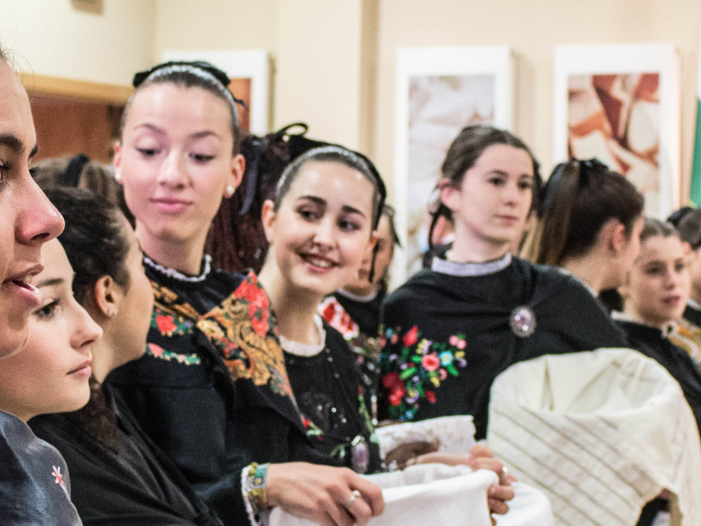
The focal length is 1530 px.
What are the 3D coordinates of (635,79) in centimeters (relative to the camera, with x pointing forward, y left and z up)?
(687, -128, 82)

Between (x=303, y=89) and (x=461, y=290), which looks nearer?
(x=461, y=290)

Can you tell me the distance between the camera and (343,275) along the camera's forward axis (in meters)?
2.45

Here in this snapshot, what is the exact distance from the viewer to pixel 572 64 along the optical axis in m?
6.94

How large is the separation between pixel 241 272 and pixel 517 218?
0.60m

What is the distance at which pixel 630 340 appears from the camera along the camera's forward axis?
10.9ft

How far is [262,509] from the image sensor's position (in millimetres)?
1942

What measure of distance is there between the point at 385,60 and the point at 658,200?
148 cm

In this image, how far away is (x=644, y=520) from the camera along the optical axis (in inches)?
118

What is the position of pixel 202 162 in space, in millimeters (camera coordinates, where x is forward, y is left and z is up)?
(2256, 220, 149)

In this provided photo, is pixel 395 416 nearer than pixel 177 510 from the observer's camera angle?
No

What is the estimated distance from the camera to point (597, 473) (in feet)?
9.00

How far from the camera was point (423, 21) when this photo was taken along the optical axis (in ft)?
23.9

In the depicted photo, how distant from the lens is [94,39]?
7.33 metres

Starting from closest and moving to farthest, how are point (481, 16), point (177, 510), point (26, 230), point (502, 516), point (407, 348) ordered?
1. point (26, 230)
2. point (177, 510)
3. point (502, 516)
4. point (407, 348)
5. point (481, 16)

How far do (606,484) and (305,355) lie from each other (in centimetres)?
67

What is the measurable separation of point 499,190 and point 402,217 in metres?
4.23

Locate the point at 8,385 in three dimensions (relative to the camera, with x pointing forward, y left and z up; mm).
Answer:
(1374, 309, -111)

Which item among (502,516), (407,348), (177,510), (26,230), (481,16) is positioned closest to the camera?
(26,230)

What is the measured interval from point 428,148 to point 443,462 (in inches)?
192

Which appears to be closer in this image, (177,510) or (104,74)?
(177,510)

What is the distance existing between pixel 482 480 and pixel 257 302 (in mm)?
418

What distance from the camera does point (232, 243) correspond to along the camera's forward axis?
3250 mm
